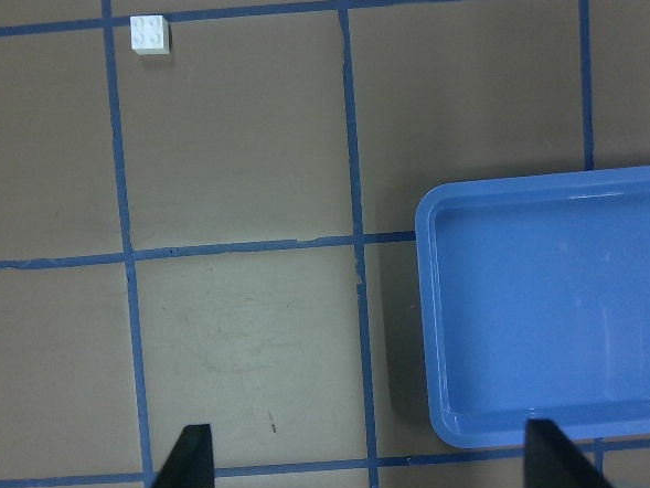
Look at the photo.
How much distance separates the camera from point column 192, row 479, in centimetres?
12.4 centimetres from the camera.
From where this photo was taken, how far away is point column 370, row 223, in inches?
About 20.9 inches.
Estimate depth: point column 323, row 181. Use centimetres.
Roughly 53.0 centimetres.
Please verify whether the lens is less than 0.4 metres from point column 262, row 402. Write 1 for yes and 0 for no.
0
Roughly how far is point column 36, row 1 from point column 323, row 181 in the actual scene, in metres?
0.346 metres
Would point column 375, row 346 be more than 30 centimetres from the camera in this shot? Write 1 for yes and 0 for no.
1
